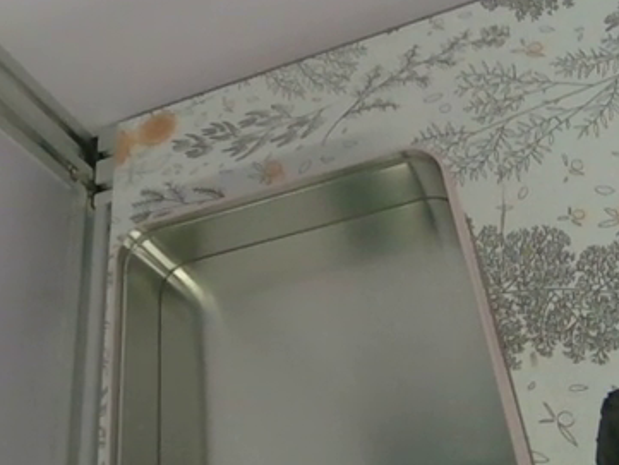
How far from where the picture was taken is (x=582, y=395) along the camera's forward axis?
1.133 ft

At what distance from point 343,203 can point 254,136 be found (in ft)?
0.321

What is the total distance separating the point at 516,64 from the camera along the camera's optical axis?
43.4 centimetres

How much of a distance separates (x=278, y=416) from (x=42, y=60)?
280 mm

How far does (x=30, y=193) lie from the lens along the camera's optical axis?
0.499 meters

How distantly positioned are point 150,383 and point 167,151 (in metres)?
0.166

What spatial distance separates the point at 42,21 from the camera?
1.480 feet

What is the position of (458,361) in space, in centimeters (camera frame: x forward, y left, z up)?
(37.6, -7.1, -6.1)

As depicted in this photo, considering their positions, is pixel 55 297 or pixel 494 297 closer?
pixel 494 297

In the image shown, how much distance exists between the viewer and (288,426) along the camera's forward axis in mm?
392

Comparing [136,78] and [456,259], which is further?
[136,78]

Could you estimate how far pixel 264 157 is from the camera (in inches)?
18.38

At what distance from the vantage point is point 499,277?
383mm

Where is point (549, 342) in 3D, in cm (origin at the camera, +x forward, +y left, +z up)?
(36.0, -10.9, -4.9)

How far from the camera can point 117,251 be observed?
405 millimetres

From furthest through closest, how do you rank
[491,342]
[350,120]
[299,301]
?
1. [350,120]
2. [299,301]
3. [491,342]

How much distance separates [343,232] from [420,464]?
12.7 centimetres

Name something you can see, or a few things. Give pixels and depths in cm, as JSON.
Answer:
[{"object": "pale pinkish square tray", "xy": [486, 323], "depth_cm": 34.6}]
